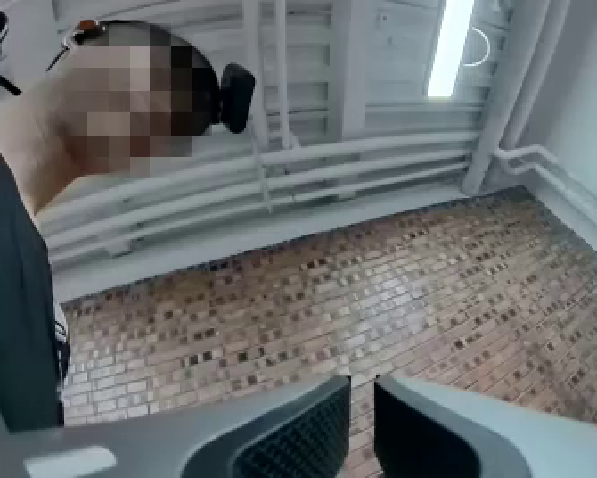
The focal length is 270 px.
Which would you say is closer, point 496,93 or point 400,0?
point 400,0

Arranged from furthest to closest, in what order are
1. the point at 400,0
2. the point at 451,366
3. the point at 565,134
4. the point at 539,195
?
the point at 539,195 → the point at 565,134 → the point at 400,0 → the point at 451,366

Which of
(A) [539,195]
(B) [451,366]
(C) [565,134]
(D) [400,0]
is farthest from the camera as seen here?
(A) [539,195]

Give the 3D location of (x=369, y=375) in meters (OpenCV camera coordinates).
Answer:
(0.323, 0.666, 1.184)

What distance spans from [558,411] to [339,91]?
7.203ft

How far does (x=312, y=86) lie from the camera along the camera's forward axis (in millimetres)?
1628

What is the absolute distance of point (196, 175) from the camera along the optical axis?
1767 mm

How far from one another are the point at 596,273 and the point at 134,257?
3508 mm

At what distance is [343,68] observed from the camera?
1.422m

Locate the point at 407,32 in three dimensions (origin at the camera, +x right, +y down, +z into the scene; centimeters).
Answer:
(63.6, -136.4, 141.5)

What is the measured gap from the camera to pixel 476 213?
1924 millimetres

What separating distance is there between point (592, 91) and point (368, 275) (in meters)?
2.455

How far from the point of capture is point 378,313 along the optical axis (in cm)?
142.5

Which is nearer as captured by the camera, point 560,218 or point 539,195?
point 560,218

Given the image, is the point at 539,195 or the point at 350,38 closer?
the point at 350,38

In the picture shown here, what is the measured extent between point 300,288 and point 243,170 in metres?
0.837

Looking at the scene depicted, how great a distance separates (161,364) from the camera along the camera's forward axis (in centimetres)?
138.1

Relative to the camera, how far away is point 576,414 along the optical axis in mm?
738

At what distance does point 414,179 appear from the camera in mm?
1769

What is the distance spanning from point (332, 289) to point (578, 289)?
1.757 m

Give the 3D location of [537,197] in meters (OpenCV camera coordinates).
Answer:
(2.345, -0.451, 2.002)

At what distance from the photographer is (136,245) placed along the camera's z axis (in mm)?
1955

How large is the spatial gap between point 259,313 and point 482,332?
127.5 cm
